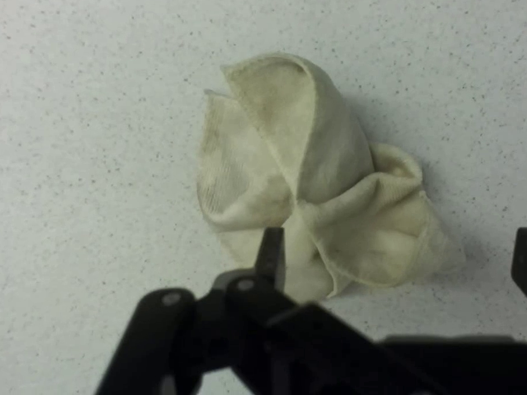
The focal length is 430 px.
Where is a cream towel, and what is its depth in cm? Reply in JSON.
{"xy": [296, 175], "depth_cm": 23.0}
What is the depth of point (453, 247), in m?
0.29
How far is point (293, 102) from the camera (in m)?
0.24
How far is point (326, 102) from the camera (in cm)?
22.8
